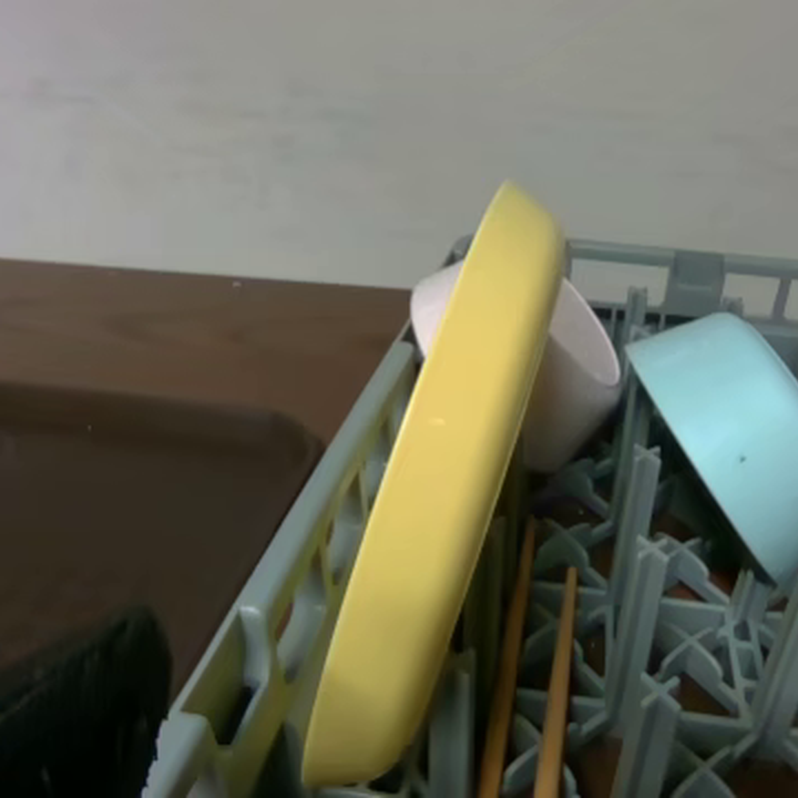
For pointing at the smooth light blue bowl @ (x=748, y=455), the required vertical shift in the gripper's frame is down.
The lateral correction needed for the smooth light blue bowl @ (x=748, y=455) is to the right.
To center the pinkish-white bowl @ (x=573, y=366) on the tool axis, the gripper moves 0.027 m right and 0.053 m down.
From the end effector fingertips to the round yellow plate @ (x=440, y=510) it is 0.053 m.
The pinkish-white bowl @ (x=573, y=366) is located 0.240 m from the end effector's fingertips.
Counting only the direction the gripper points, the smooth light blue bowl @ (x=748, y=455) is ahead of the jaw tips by 0.155 m.
